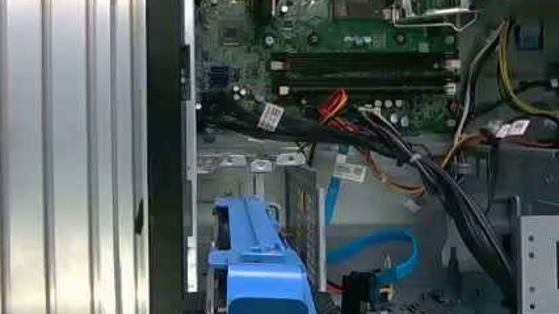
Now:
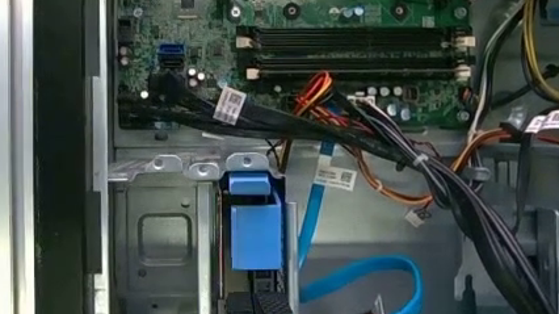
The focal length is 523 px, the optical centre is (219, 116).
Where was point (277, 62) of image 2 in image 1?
[303, 81]
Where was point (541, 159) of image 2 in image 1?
[507, 158]
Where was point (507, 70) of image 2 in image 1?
[487, 85]
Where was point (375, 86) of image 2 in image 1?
[381, 99]
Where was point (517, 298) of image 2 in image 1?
[485, 260]
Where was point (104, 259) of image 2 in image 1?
[194, 227]
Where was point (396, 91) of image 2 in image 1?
[398, 103]
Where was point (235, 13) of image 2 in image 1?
[269, 41]
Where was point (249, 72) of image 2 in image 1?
[282, 89]
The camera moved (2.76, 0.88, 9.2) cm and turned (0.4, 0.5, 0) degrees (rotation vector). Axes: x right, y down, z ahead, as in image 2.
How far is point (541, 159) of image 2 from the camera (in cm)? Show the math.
Same point in image 1: (507, 158)
Lens distortion: small
Corrected for the turn = (507, 158) rotated by (-0.4, -0.5, 0) degrees = (501, 161)
Disparity in x = 501 - 541 = -40 px
Pixels from centre = 501 - 219 = 282 px
Depth = (focal length × move right - pixels from centre × move ahead) / disparity = (523 × 2.76 - 282 × 9.2) / (-40) = (1443.48 - 2594.4) / (-40) = -1150.92 / (-40) = 28.8 cm
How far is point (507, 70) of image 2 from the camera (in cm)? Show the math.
Same point in image 1: (487, 85)
Lens distortion: small
Corrected for the turn = (487, 85) rotated by (-0.4, -0.5, 0) degrees = (481, 89)
Disparity in x = 481 - 507 = -26 px
Pixels from centre = 481 - 219 = 262 px
Depth = (focal length × move right - pixels from centre × move ahead) / disparity = (523 × 2.76 - 262 × 9.2) / (-26) = (1443.48 - 2410.4) / (-26) = -966.92 / (-26) = 37.2 cm
